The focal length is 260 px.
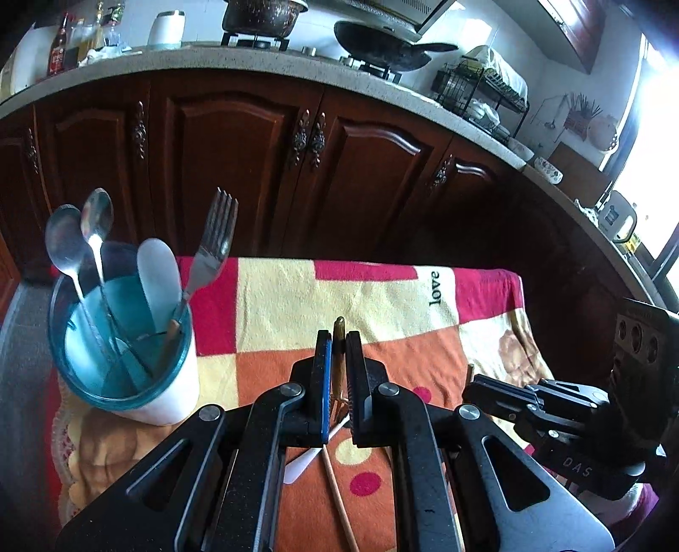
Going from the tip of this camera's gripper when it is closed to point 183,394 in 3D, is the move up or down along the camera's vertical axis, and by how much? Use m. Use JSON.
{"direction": "down", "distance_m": 0.056}

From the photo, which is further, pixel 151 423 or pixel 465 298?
pixel 465 298

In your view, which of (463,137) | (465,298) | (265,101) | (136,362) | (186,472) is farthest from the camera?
(463,137)

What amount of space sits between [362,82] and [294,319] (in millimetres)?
518

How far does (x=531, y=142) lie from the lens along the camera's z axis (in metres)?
1.058

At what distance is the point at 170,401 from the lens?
14.5cm

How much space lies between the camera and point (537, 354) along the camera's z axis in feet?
1.359

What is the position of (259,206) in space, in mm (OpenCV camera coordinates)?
(-209, -194, 674)

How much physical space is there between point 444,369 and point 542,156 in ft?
4.900

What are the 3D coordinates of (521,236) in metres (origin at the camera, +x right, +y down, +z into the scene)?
(0.680, -0.153, 0.778)

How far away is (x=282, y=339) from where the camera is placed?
293 millimetres

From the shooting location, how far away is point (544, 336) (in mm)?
658

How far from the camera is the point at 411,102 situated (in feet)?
1.688

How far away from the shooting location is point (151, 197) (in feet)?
1.780

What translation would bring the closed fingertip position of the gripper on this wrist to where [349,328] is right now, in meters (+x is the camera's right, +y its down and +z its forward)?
(0.018, 0.030, 0.198)

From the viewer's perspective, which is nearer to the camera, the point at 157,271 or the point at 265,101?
the point at 157,271

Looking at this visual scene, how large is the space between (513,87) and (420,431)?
1.470 m

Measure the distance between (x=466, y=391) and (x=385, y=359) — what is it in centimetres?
18.2

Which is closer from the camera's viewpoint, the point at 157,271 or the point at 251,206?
the point at 157,271

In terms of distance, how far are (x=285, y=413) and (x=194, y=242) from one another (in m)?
0.757

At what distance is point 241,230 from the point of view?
2.350 feet

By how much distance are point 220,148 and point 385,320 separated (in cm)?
52.3

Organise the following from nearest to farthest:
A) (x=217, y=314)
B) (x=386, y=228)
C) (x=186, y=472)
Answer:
(x=186, y=472) → (x=217, y=314) → (x=386, y=228)

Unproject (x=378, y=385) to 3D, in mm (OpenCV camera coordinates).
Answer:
(14, 35, 80)

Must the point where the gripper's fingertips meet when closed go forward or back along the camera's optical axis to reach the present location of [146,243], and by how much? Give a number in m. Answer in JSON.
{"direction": "forward", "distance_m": 0.020}

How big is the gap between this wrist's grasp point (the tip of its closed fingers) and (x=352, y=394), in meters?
0.051

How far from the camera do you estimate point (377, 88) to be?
47.7 centimetres
